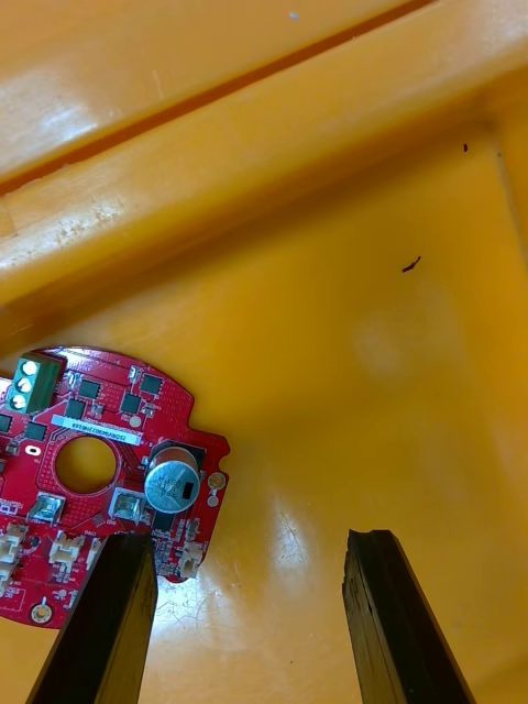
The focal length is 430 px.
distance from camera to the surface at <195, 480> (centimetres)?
12.6 centimetres.
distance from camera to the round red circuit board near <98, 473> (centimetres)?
14.1 centimetres.
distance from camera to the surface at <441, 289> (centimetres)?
15.0 centimetres.
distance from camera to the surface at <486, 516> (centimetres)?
17.2 centimetres.
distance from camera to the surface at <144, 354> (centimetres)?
13.9 centimetres.
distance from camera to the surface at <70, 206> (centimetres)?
6.9 centimetres.
